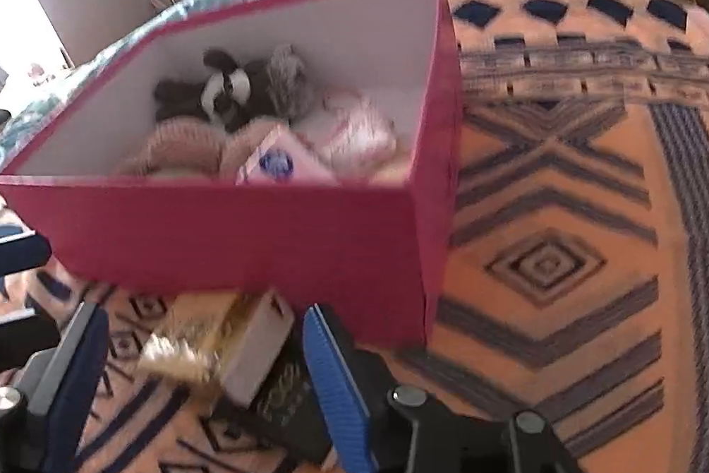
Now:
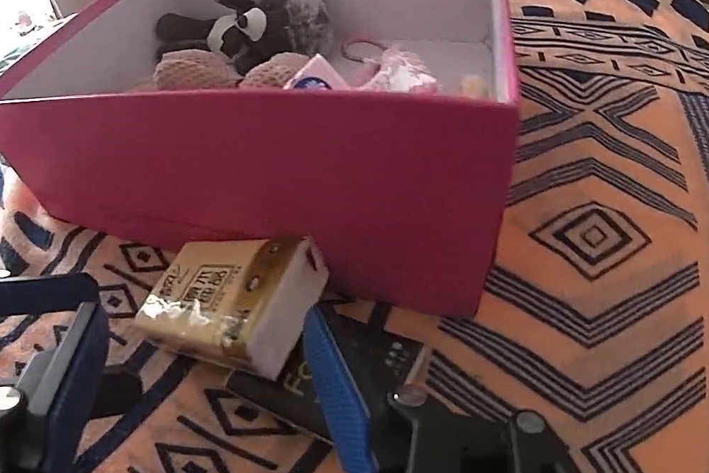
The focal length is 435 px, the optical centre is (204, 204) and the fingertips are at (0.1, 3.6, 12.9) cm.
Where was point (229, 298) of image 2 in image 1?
[209, 341]
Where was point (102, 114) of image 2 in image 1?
[104, 198]
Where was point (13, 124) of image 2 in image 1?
[31, 199]
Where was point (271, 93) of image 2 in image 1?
[232, 182]
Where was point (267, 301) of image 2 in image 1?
[237, 344]
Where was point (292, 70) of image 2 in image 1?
[261, 140]
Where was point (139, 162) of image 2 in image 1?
[134, 233]
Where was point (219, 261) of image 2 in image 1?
[203, 311]
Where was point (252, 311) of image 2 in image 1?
[225, 353]
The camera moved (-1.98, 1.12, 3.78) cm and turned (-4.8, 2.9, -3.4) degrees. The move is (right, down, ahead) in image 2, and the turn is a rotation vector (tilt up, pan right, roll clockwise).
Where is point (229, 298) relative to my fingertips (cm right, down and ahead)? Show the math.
Same point in image 1: (209, 341)
Lens distortion: small
Corrected for the turn = (209, 341) rotated by (4.8, -2.9, 3.4) degrees = (180, 301)
Parallax in x = 180 - 229 = -49 px
Pixels from centre = 180 - 204 = -24 px
Depth = (focal length * move right - pixels from centre * move ahead) / parallax = (435 * (-1.98) - (-24) * 3.78) / (-49) = (-861.3 - (-90.72)) / (-49) = -770.58 / (-49) = 15.7 cm
Right of the camera = (x - centre x) * depth / focal length = (229 - 204) * 15.7 / 435 = 0.9 cm
Down from the camera = (y - centre y) * depth / focal length = (298 - 204) * 15.7 / 435 = 3.4 cm
From the fingertips = (right, down, depth) - fingertips = (0.9, 3.4, 15.7) - (0.1, 3.6, 12.9) = (0.8, -0.2, 2.8) cm
If I closed now, would that point be between the fingertips? no
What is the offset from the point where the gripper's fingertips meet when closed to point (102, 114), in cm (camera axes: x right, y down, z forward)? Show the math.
Same point in image 1: (104, 198)
Lens distortion: small
Corrected for the turn = (104, 198) rotated by (4.8, -2.9, 3.4) degrees = (82, 154)
Parallax in y = 154 - 114 = 40 px
Pixels from centre = 154 - 204 = -50 px
Depth = (focal length * move down - pixels from centre * move ahead) / parallax = (435 * 1.12 - (-50) * 3.78) / 40 = (487.2 - (-189)) / 40 = 676.2 / 40 = 16.9 cm
Right of the camera: about -4.1 cm
Down from the camera: about -3.6 cm
From the fingertips = (right, down, depth) - fingertips = (-4.1, -3.6, 16.9) - (0.1, 3.6, 12.9) = (-4.2, -7.2, 4.0) cm
If I closed now, would that point be between the fingertips? no
